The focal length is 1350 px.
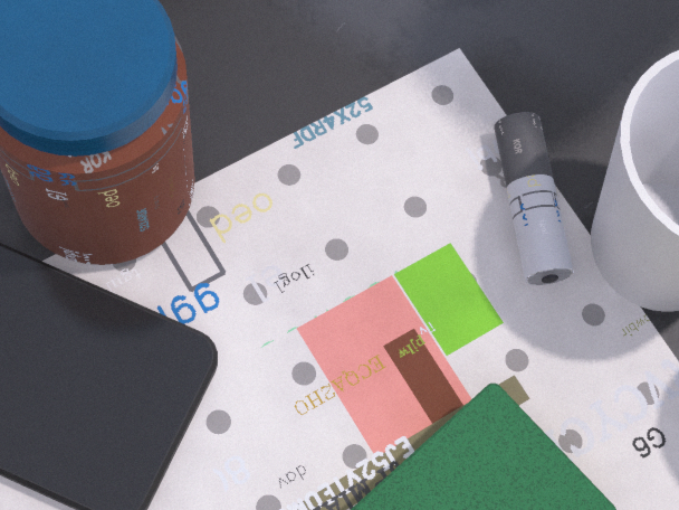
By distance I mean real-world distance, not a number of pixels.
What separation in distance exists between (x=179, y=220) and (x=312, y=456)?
0.100 m

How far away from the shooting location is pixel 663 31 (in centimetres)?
55.6

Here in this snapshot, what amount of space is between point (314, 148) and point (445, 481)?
0.145 meters

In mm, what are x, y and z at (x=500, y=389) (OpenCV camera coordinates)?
(56, 47, 469)

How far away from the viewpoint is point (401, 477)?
45.5 centimetres

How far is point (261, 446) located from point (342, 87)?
148 mm

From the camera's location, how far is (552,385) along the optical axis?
0.497 meters

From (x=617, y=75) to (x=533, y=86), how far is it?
0.117 feet

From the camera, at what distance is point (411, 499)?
45.3cm

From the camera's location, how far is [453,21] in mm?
550

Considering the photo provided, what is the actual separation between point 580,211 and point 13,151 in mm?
221

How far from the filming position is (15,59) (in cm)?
41.0

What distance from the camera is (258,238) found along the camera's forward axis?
51.0 cm

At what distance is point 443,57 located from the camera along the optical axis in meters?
0.543

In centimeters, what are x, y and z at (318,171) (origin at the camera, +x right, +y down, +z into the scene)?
(-0.8, -3.2, 52.2)

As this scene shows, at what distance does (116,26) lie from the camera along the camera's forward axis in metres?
0.417

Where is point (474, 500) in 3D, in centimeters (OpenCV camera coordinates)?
(4.6, 8.3, 45.4)
